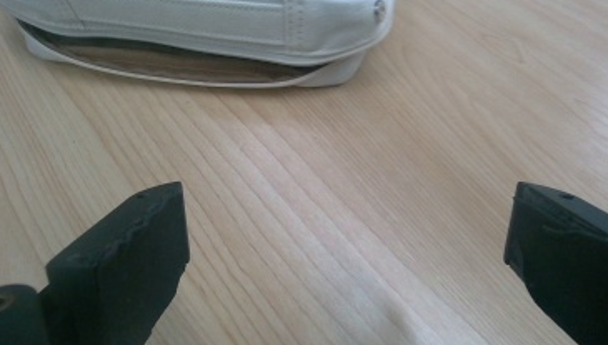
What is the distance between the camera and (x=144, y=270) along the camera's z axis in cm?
7.3

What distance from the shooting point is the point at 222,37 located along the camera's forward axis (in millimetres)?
186

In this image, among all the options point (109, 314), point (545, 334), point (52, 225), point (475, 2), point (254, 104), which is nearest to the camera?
point (109, 314)

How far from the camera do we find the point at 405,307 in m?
0.15

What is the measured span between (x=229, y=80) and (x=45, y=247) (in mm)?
120

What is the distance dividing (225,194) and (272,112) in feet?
0.18

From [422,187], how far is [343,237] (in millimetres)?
48

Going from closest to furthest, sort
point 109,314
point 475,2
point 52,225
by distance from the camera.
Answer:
1. point 109,314
2. point 52,225
3. point 475,2

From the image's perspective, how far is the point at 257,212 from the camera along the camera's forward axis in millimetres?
173

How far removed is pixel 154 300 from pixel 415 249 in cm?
12.0

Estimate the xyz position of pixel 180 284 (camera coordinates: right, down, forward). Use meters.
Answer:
(-0.053, 0.048, 0.157)

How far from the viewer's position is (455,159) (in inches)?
7.37

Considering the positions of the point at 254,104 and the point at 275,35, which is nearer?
the point at 275,35

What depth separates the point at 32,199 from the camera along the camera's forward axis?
0.18 meters

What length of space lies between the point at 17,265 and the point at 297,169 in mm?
132

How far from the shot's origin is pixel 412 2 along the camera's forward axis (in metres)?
0.25

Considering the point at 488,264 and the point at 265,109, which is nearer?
the point at 488,264

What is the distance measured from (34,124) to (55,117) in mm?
11

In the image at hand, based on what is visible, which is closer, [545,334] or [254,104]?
[545,334]

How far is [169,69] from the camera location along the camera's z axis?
8.18 inches

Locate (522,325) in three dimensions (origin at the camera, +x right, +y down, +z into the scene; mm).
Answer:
(91, 64, 147)

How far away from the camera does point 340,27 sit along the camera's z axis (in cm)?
17.5

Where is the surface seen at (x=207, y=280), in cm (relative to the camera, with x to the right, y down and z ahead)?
(-4.2, 4.7, 15.7)
